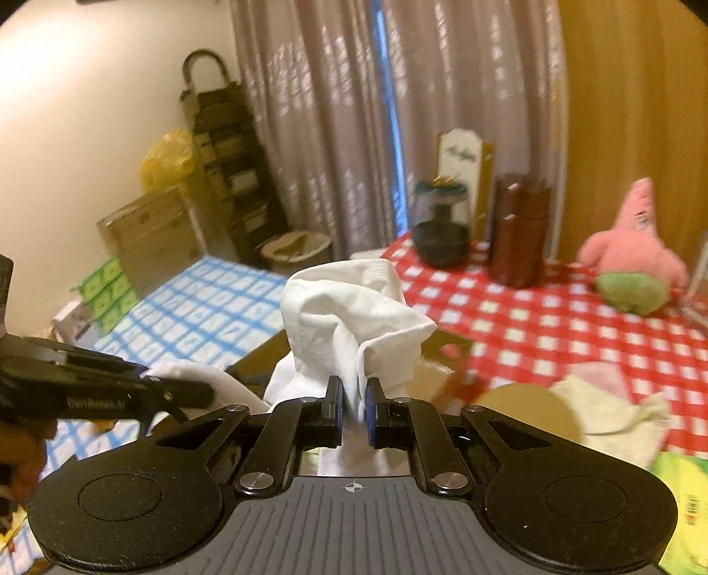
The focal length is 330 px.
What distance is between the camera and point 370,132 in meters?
1.523

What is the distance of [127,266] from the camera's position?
1.207m

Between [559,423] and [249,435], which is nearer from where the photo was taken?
[249,435]

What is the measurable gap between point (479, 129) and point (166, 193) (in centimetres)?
146.1

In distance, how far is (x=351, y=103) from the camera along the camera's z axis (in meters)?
1.505

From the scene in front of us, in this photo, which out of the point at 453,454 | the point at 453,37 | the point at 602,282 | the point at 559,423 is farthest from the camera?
the point at 453,37

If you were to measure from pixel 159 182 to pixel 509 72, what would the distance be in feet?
5.881

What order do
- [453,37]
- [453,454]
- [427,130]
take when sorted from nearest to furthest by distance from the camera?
1. [453,454]
2. [453,37]
3. [427,130]

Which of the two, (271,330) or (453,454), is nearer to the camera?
(453,454)

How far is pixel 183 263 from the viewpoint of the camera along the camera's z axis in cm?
145.3

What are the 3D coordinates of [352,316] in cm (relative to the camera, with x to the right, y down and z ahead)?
(0.0, 0.6, 15.7)

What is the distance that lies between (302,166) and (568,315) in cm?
185.1

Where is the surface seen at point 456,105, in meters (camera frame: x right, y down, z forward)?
(0.465, -0.892, 1.237)

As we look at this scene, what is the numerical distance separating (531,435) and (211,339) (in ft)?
3.422

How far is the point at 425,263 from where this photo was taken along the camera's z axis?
64.5cm

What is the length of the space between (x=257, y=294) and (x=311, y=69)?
1306 mm

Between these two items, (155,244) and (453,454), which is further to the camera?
(155,244)

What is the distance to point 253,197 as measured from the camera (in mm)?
2136

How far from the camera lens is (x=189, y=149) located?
5.102 feet

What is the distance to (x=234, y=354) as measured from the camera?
911 mm

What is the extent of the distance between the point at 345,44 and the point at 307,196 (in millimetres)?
1015

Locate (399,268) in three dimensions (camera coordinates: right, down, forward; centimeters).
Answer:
(9.1, -7.1, 64.9)

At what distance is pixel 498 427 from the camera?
0.278 ft
